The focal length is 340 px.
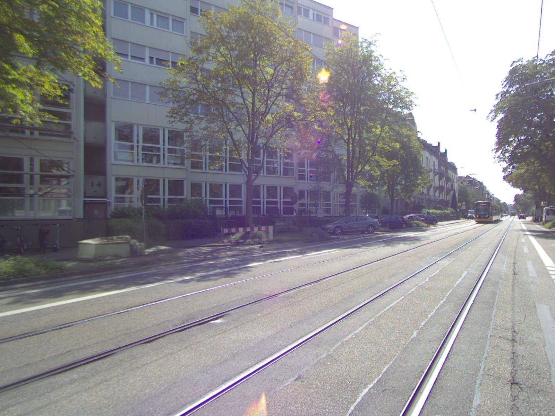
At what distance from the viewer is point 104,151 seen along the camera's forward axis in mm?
25600

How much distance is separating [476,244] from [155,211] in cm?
1902

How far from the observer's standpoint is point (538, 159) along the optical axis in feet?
108

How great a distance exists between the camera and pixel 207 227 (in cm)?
2213

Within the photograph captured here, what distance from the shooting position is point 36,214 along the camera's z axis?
17.3 m

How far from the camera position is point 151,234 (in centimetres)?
1139

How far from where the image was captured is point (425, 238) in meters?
17.9

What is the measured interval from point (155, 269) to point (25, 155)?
12.4m

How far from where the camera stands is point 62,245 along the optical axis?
54.1ft

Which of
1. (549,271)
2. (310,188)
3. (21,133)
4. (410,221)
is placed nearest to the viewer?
(549,271)

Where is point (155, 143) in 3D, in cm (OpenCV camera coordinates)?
(-918, -468, 2663)

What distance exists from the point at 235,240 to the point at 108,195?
40.3 feet

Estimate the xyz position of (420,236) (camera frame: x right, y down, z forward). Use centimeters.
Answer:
(850, 161, 1969)

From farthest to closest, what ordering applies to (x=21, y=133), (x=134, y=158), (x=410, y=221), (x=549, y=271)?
(x=410, y=221) → (x=134, y=158) → (x=21, y=133) → (x=549, y=271)

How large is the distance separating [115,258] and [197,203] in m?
12.0

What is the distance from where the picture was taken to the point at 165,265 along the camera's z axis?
31.8ft

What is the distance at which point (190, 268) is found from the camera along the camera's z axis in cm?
902

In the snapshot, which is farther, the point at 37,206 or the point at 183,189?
the point at 183,189

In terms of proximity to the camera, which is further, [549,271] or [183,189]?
[183,189]

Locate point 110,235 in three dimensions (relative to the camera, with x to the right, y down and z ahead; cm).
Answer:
(-509, 81, 1085)

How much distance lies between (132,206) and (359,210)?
115ft

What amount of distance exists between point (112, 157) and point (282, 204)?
15.1 meters

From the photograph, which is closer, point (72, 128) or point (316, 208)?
point (72, 128)
